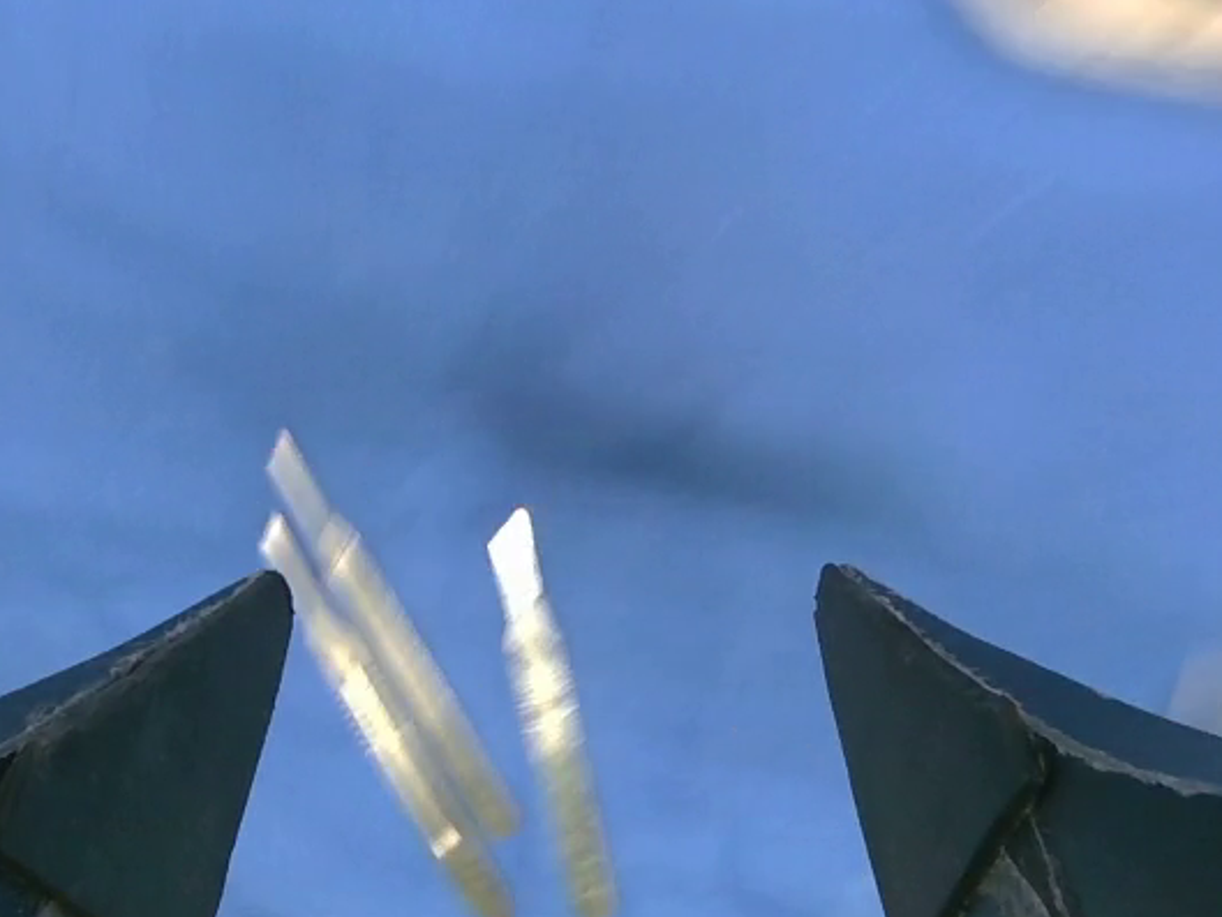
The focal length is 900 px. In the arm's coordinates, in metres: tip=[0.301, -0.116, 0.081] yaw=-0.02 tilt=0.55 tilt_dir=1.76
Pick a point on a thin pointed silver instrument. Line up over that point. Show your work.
Thin pointed silver instrument: pixel (539, 673)
Where the gripper would land: (601, 459)
Offset right in the image ≈ -0.016 m
Offset up in the image ≈ -0.059 m
Image right, in the arm's axes = (cos(yaw), sin(yaw)) = (cos(-0.02), sin(-0.02)) = (1.000, -0.020)
Image up, in the arm's axes = (-sin(yaw), cos(yaw)) = (0.020, 1.000)
Move = offset right × image right + offset up × image up = -0.016 × (1.000, -0.020) + (-0.059) × (0.020, 1.000) = (-0.017, -0.059) m
Target = tip + move = (0.301, -0.116) + (-0.017, -0.059) = (0.284, -0.175) m
Length of the move = √((-0.017)² + (-0.059)²) = 0.061 m
Lined up before moving (within 0.02 m)? 0.061 ≥ 0.02, so no
